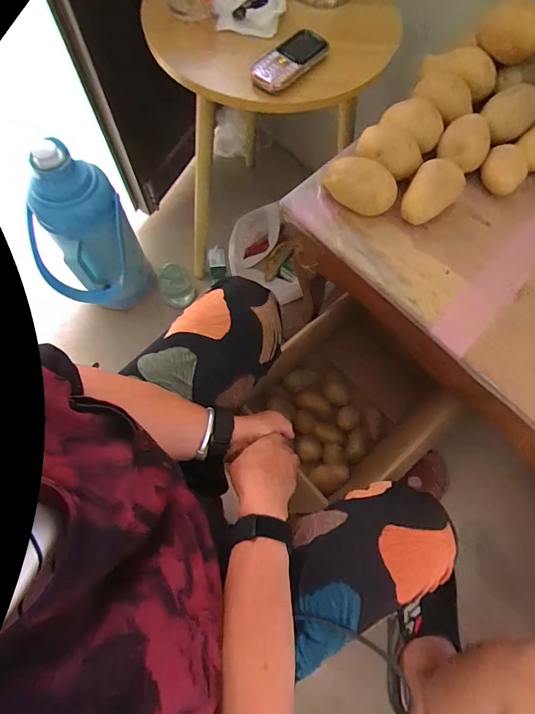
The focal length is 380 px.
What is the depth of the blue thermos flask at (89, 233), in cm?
75.7
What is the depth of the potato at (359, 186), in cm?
46.2
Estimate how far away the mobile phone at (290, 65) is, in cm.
51.1
